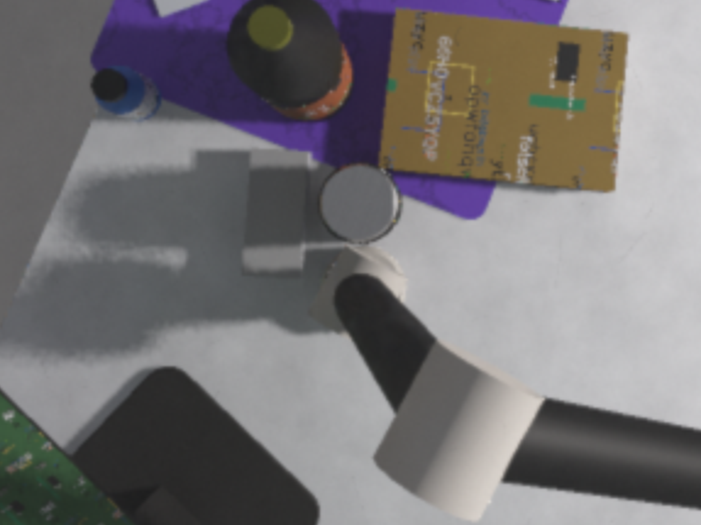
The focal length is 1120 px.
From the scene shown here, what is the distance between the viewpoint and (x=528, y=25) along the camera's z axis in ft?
3.525

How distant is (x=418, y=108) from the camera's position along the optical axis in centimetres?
108.4

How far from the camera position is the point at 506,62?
107.7 cm

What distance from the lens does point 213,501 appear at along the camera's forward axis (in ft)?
3.717

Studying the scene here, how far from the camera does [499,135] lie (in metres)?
1.080

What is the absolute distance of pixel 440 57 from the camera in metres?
1.081

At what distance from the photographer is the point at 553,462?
0.596 m

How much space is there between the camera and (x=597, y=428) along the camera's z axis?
0.618 meters

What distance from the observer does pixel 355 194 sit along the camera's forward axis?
100.1 cm
